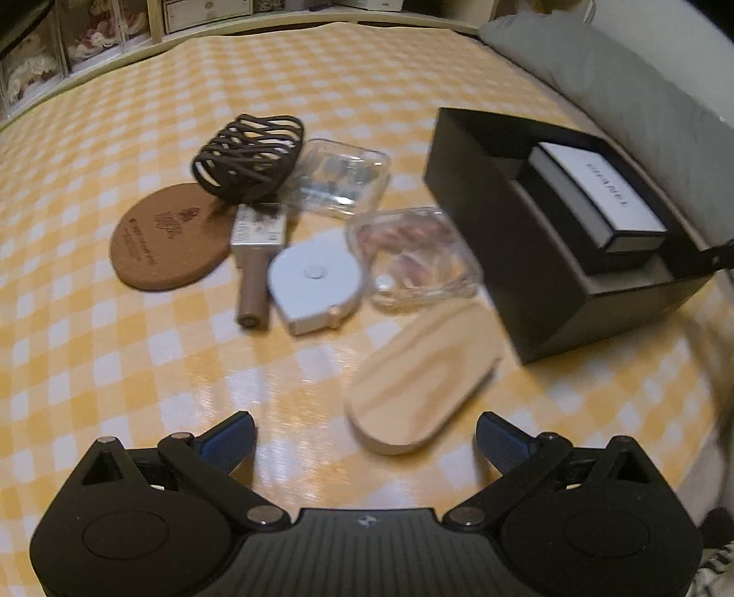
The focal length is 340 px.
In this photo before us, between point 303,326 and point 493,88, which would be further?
point 493,88

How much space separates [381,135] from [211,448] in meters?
0.28

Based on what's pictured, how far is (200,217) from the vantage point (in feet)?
0.65

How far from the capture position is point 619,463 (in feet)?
0.24

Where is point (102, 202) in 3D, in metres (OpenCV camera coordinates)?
(-0.212, -0.105, 0.198)

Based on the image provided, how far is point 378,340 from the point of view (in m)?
0.18

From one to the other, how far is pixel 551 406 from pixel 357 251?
14.6cm

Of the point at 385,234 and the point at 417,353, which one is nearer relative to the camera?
the point at 417,353

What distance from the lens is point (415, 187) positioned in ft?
0.81

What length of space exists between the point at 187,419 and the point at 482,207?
0.20m

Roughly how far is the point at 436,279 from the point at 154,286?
168 millimetres

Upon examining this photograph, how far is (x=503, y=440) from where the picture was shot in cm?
11.2

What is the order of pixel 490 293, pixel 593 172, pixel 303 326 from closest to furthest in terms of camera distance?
1. pixel 303 326
2. pixel 490 293
3. pixel 593 172

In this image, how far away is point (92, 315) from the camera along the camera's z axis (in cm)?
15.9

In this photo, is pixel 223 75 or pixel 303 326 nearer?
pixel 303 326

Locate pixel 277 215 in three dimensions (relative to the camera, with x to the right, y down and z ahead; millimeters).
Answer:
(-55, -72, 194)

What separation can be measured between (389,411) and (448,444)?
0.128ft

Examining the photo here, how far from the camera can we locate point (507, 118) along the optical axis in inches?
8.33

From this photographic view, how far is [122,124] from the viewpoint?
24.2 cm

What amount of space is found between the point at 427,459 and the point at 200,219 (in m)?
0.20

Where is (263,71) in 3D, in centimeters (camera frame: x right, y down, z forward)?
(-12.6, -31.8, 31.1)

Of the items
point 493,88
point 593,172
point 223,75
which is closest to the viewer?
point 593,172

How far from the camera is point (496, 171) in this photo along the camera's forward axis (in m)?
0.16
